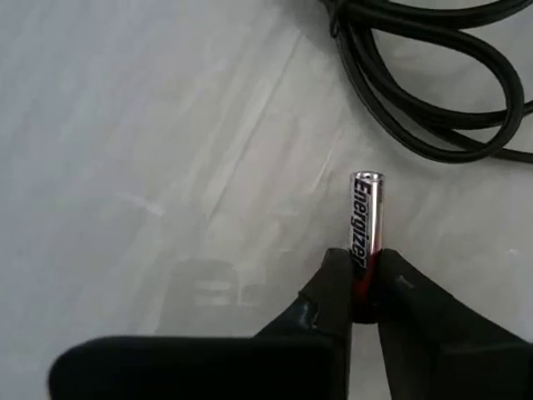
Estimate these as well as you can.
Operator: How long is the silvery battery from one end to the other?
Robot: 2.7 centimetres
